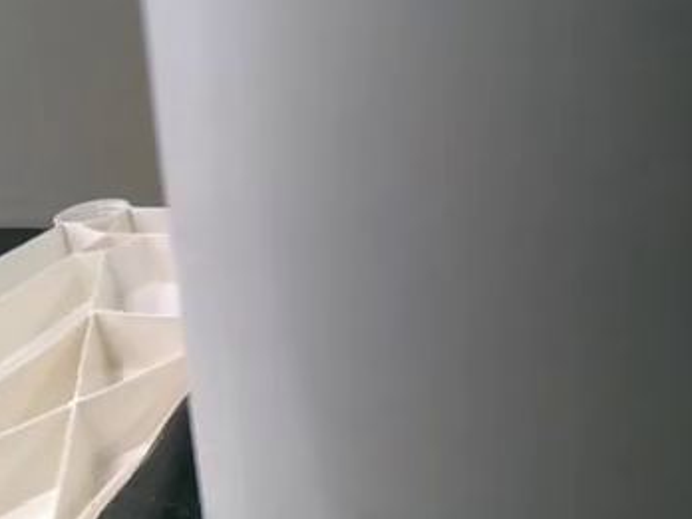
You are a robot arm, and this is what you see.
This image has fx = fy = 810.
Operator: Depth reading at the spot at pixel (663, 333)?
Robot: ~1.9 inches.
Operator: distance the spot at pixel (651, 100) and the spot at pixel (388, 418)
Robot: ~1.0 inches.
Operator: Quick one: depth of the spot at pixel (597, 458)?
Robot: ~2.0 inches.
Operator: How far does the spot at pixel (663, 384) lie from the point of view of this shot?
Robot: ~1.9 inches.
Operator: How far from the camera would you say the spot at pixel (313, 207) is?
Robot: ~2.0 inches.
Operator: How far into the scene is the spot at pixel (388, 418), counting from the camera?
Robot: ~2.1 inches.
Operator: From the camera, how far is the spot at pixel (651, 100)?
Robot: ~1.7 inches.
